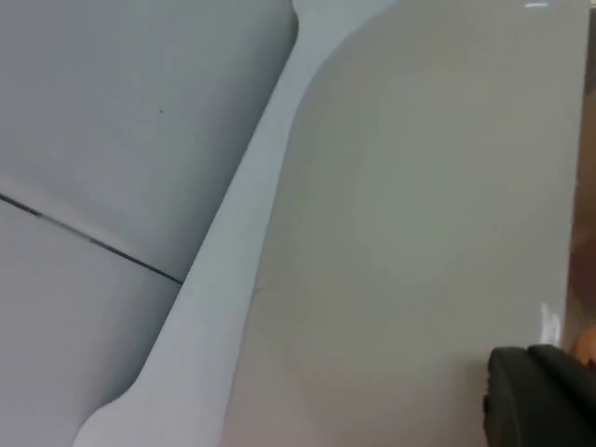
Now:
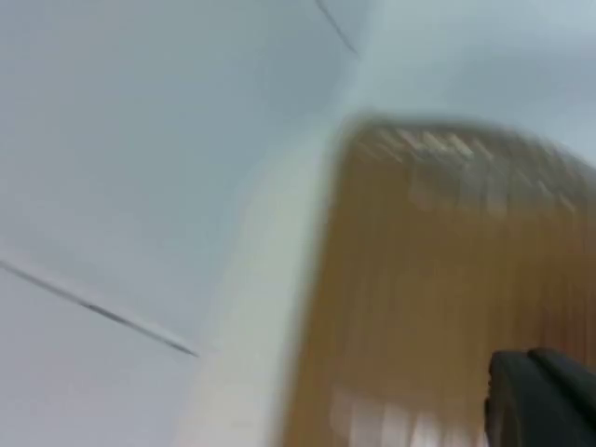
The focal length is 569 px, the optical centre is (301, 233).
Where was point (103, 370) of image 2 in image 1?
[11, 278]
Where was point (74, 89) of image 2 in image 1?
out of view
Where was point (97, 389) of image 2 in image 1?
[4, 303]
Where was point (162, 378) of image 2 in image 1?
[85, 283]
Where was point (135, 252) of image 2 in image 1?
[51, 118]
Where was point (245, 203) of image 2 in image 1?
[187, 59]
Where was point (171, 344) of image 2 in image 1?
[97, 240]
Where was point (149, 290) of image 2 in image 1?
[70, 171]
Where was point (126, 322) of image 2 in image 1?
[39, 214]
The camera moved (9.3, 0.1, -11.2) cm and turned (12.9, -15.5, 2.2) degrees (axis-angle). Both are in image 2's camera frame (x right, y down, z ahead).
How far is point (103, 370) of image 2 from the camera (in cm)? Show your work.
Match in image 1: (11, 278)
Lens distortion: small
Corrected for the turn = (11, 278) rotated by (-12.9, 15.5, -2.2) degrees = (182, 410)
Disparity in x = 182 - 103 = 79 px
Pixels from centre = 182 - 301 = -119 px
Depth = (focal length * move right - pixels from centre * move ahead) / disparity = (569 * 9.3 - (-119) * (-11.2)) / 79 = (5291.7 - 1332.8) / 79 = 3958.9 / 79 = 50.1 cm
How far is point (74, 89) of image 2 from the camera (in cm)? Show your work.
Match in image 1: out of view, so can't triangulate
Depth by eye: about 44.6 cm
